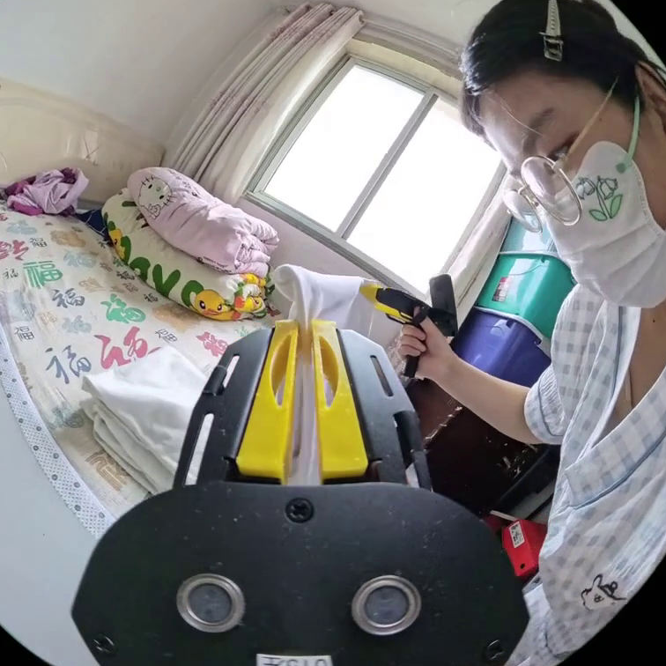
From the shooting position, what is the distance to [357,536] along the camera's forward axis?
44 millimetres

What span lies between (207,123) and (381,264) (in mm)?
1339

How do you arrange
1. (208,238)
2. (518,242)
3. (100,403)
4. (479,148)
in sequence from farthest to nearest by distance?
1. (479,148)
2. (518,242)
3. (208,238)
4. (100,403)

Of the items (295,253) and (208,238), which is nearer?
(208,238)

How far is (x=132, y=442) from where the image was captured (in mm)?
289

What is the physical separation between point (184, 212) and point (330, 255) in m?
0.77

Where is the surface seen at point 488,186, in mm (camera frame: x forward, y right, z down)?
(1234, 1017, -896)

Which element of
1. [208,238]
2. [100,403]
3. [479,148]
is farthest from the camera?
[479,148]

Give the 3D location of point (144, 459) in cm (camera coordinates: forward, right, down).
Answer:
(28.8, -29.0, 20.7)

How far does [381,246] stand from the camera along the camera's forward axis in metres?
1.43

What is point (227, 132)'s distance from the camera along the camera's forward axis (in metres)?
1.02

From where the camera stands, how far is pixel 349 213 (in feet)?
4.44

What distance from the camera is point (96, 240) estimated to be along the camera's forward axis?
673mm

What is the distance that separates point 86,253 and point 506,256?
1.75m

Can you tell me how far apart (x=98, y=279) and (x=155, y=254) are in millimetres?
248

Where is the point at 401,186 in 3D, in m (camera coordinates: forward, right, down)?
(1.309, 0.433, -0.870)

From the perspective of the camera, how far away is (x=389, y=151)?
48.39 inches

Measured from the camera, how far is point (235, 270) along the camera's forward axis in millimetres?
830

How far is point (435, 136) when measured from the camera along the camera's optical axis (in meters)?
1.19

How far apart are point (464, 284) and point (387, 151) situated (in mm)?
921

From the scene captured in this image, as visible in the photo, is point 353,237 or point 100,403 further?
point 353,237

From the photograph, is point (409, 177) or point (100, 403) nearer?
point (100, 403)

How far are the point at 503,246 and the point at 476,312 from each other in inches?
14.77
